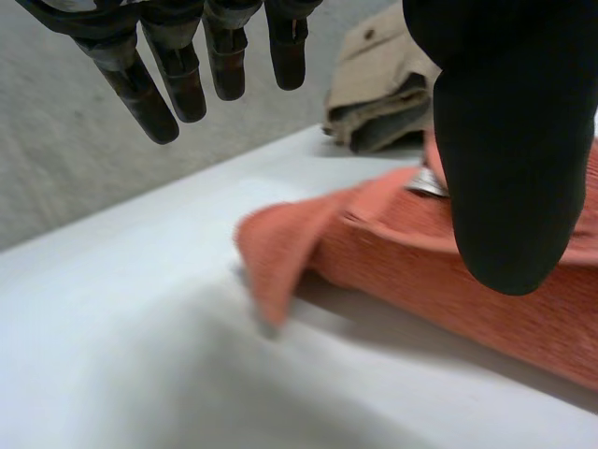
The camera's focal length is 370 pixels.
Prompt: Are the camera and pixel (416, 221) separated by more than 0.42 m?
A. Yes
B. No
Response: B

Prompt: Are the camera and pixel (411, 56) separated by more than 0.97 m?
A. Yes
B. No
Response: B

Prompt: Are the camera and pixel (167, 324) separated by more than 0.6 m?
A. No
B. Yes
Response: A

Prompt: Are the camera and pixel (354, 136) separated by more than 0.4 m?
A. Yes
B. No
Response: A

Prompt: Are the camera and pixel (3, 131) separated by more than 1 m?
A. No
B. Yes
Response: A

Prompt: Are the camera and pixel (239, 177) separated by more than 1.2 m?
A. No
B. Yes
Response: A

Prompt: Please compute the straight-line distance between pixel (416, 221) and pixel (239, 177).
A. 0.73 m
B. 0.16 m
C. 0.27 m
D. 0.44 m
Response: D

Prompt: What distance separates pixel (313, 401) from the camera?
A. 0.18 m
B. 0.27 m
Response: A

